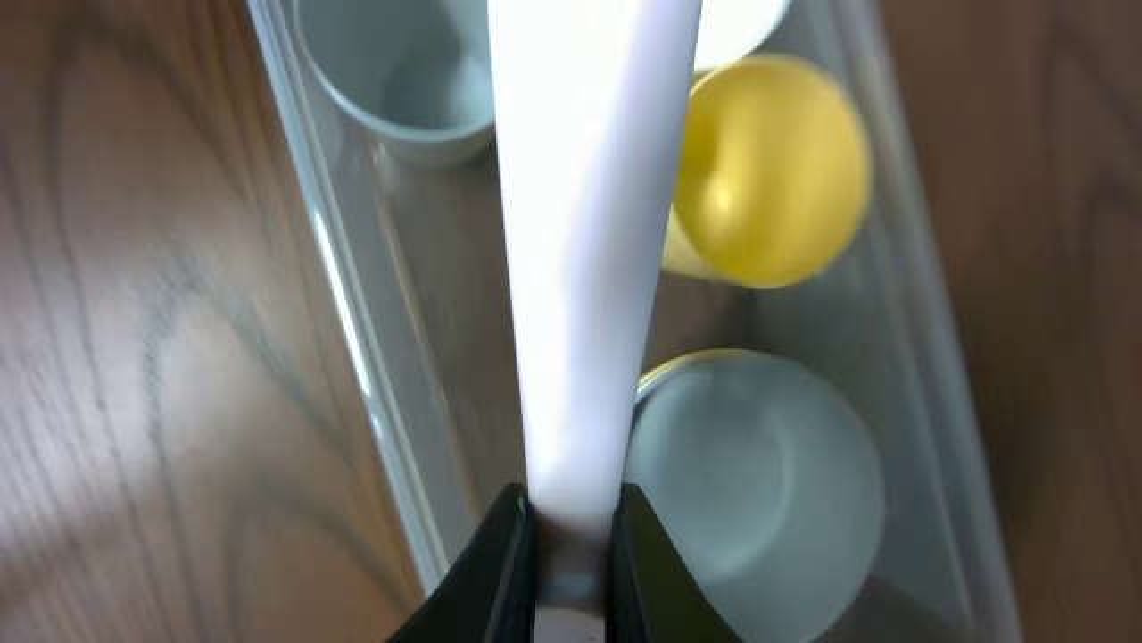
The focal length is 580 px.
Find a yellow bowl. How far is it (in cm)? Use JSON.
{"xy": [775, 170], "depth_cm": 20.3}
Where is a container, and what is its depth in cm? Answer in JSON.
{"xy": [405, 222], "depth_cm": 25.9}
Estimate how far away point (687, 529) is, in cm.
26.1
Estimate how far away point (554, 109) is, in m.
0.065
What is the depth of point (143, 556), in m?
0.243
